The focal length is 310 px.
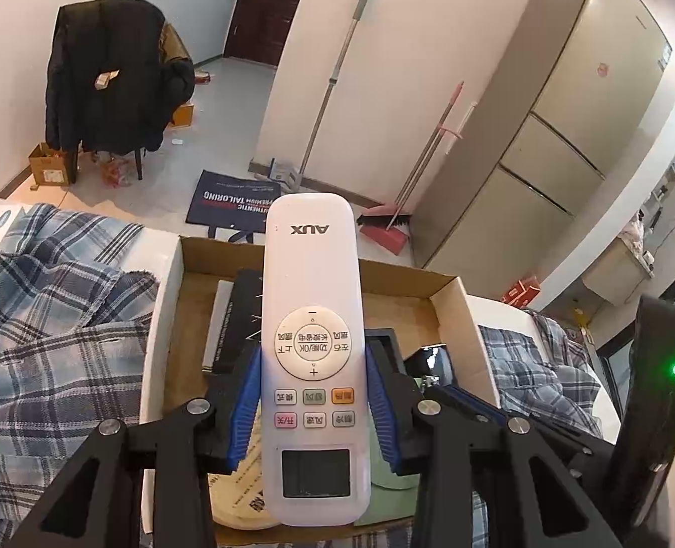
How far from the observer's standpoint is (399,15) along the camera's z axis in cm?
95.9

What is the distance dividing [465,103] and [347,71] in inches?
22.82

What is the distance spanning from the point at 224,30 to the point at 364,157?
3.100m

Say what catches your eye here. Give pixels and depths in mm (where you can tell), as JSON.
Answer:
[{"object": "beige fridge", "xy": [563, 132]}, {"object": "white AUX remote control", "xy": [312, 340], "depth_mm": 113}, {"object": "open cardboard box", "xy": [450, 291], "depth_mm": 270}, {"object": "black jacket", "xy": [108, 75], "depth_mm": 694}]

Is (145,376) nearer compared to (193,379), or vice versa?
(145,376)

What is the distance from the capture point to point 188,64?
0.853 meters

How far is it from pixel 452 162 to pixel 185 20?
2.666 metres

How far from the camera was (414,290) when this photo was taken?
0.905ft

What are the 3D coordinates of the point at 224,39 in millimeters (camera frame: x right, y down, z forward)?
(-1362, -2983, 2860)

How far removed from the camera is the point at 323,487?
9.2cm

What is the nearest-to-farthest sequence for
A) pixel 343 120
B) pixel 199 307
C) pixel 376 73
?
pixel 199 307 → pixel 376 73 → pixel 343 120

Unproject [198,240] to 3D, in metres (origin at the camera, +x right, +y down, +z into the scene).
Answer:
(-0.091, -0.022, 0.186)

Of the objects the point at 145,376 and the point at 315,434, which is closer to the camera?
the point at 315,434

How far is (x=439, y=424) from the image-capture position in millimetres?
71

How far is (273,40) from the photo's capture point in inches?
116.13

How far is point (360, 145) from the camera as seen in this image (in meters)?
1.443

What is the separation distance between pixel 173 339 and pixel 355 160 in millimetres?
1485

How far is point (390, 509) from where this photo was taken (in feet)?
0.443
